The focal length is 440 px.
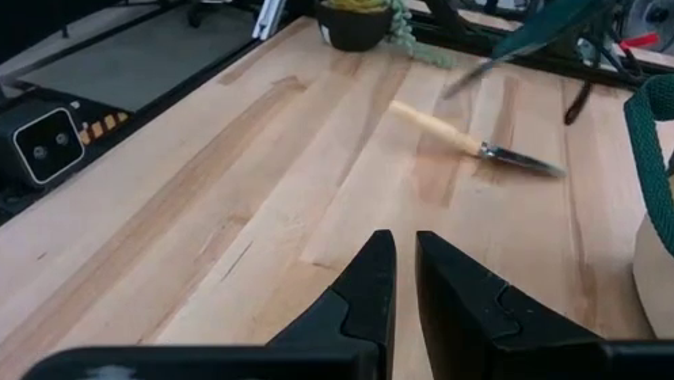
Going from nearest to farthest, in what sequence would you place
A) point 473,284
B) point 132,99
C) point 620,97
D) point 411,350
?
point 473,284
point 411,350
point 620,97
point 132,99

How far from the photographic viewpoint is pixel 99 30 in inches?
101.45

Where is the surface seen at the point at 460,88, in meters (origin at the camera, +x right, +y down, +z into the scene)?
(0.143, -0.117, 0.499)

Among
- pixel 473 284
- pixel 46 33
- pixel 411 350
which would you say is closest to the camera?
pixel 473 284

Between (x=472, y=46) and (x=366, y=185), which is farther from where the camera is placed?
(x=472, y=46)

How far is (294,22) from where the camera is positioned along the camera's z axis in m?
0.61

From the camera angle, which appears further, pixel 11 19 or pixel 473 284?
pixel 11 19

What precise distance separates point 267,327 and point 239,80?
0.30 metres

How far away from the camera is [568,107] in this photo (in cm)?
48.4

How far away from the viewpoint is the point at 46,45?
237.7cm

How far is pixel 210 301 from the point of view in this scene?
0.27m

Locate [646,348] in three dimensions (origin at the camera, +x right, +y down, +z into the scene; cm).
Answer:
(2.5, 1.3, 3.4)

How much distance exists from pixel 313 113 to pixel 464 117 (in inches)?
6.14

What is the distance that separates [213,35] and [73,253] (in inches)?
101.81

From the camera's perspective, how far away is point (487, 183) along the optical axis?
0.37 meters

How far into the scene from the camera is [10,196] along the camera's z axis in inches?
12.45

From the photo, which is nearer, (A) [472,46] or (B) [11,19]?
(A) [472,46]

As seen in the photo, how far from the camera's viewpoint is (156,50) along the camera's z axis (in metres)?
2.41

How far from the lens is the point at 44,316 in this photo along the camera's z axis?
254 millimetres

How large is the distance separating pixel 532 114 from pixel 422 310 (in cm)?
43.3

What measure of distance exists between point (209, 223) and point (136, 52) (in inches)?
94.97

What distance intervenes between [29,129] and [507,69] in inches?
19.75

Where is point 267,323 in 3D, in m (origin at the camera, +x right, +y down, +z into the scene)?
(-0.039, 0.076, 0.258)
